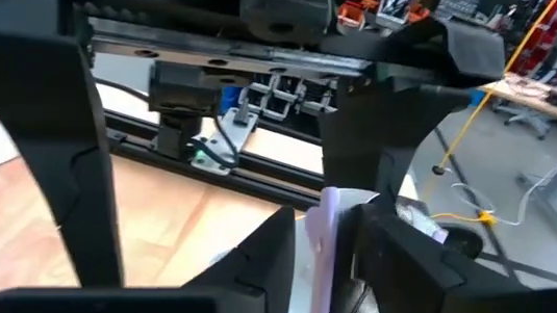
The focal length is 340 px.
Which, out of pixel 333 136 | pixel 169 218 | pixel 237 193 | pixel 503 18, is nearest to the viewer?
pixel 333 136

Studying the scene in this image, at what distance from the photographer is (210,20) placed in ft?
0.303

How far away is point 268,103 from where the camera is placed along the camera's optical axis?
6.919ft

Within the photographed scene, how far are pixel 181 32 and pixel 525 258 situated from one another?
7.808ft

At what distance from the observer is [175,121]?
0.432m

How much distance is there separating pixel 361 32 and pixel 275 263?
0.091 metres

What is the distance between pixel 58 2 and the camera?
0.071 meters

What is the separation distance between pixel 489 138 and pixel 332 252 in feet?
12.647

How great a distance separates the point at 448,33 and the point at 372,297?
0.088 metres

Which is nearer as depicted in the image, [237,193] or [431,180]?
[237,193]

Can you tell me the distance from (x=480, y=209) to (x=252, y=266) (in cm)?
253.1

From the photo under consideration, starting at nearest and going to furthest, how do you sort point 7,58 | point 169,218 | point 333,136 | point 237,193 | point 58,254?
point 7,58, point 333,136, point 58,254, point 169,218, point 237,193

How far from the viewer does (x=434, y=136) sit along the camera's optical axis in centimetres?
301.7

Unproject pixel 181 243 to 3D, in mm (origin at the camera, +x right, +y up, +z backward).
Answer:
(-105, -95, -371)

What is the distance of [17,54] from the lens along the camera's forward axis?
6.4 centimetres

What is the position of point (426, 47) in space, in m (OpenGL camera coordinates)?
(0.053, 0.039, -0.118)

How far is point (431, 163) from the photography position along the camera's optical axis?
2.537 meters

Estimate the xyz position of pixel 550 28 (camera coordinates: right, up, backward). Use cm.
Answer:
(306.4, 144.5, -364.3)

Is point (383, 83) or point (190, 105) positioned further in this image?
point (190, 105)

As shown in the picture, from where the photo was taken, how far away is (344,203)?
10.9cm

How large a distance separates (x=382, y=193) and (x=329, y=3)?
6.3 centimetres

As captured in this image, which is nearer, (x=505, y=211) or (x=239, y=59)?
(x=239, y=59)

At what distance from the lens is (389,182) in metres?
0.116
